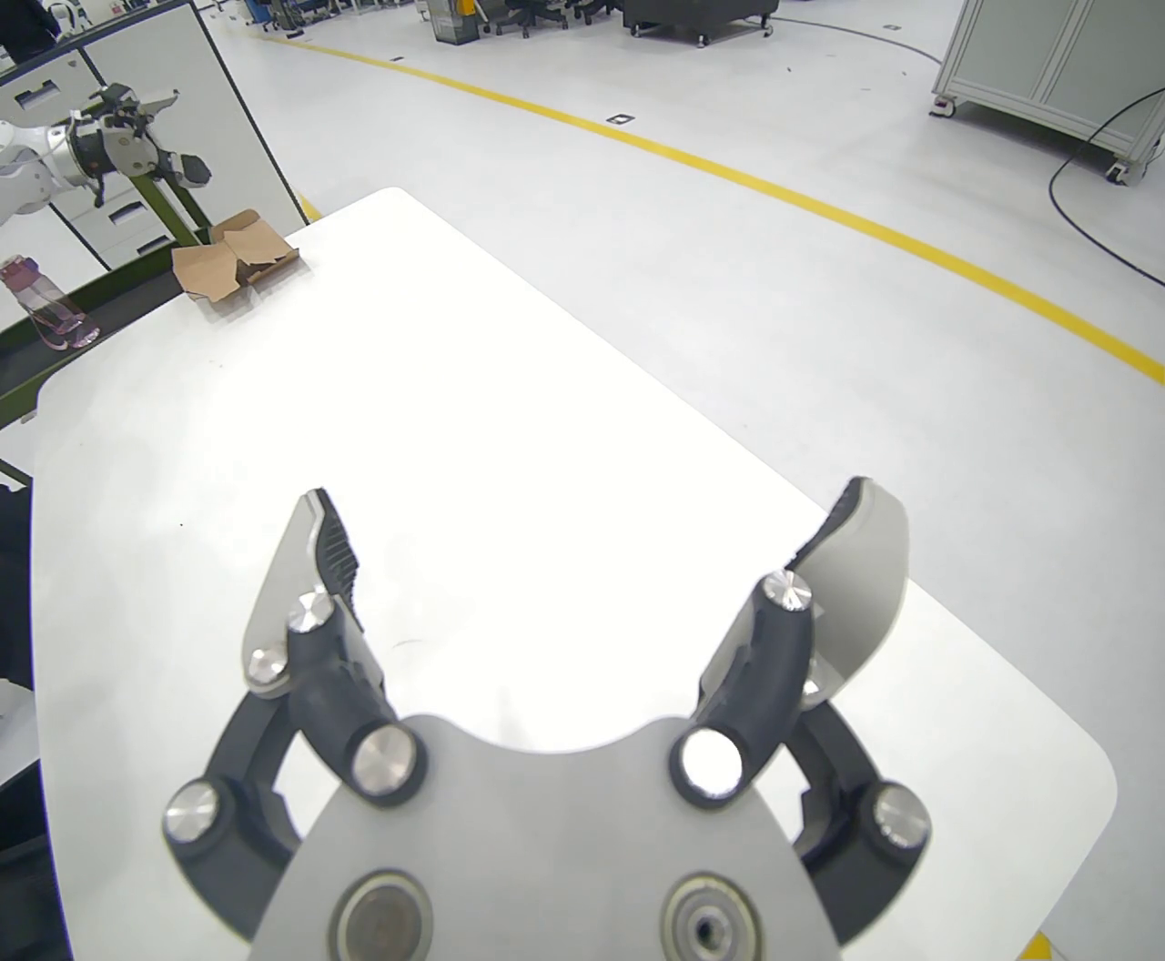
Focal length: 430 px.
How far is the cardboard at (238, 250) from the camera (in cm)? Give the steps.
Real size ~ 14.0 cm
Edge pixels: (180, 283), (274, 231)
Size in the image = sqrt((274 - 180)**2 + (283 - 231)**2) = 107 px
Depth = focal length * real size / size in the image = 430 * 14.0 / 107 = 56.3 cm
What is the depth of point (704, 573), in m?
0.30
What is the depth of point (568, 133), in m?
1.88
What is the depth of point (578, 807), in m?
0.05
